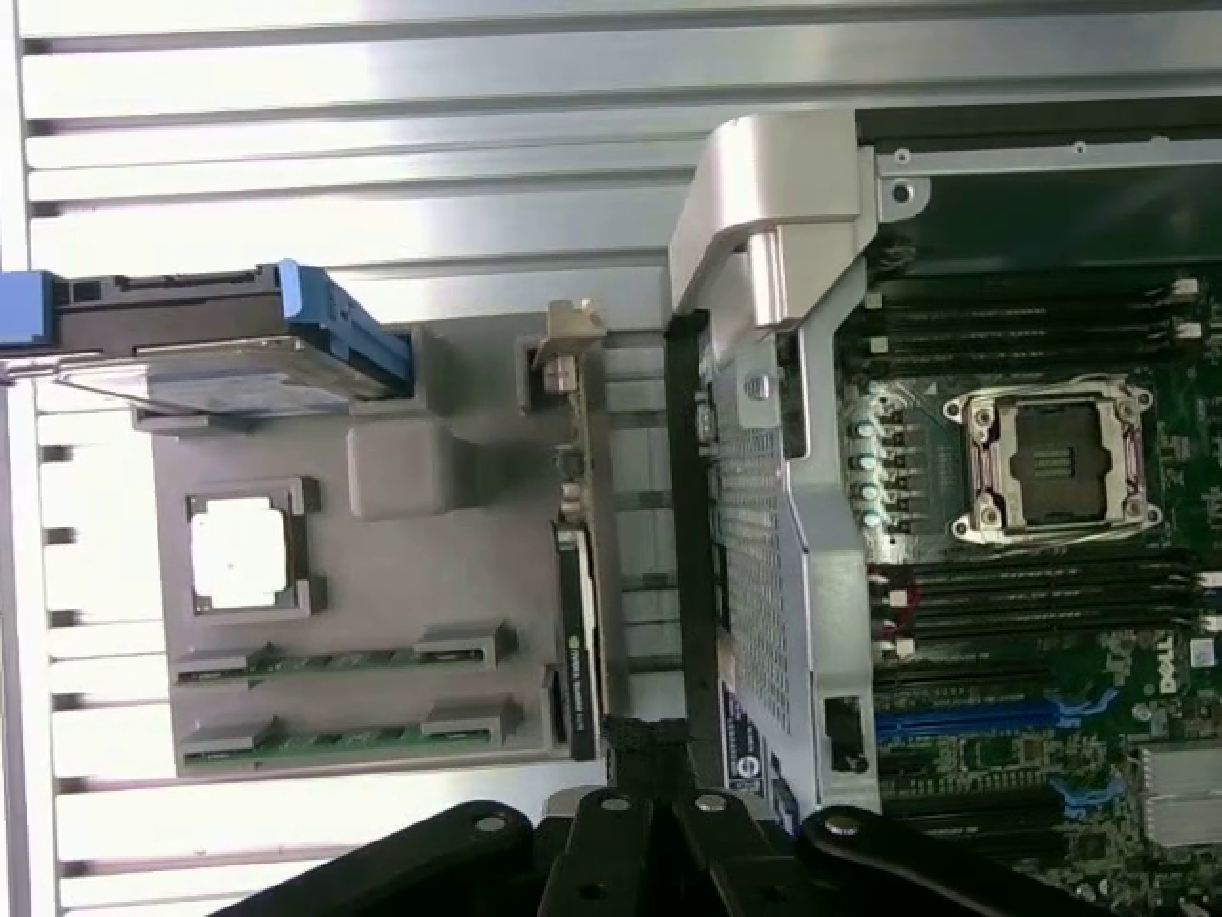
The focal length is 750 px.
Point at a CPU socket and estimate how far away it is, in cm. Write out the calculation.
Position in the image: (1054, 447)
Endpoints: (969, 469), (1141, 455)
Size in the image = sqrt((1141 - 969)**2 + (469 - 455)**2) = 173 px
True size ~ 8.3 cm
Distance from the camera = focal length * true size / size in the image = 750 * 8.3 / 173 = 36.0 cm
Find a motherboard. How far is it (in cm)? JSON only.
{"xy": [1033, 415], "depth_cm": 35.2}
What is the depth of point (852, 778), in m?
0.199
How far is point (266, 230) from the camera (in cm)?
36.8
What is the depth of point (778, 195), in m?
0.202
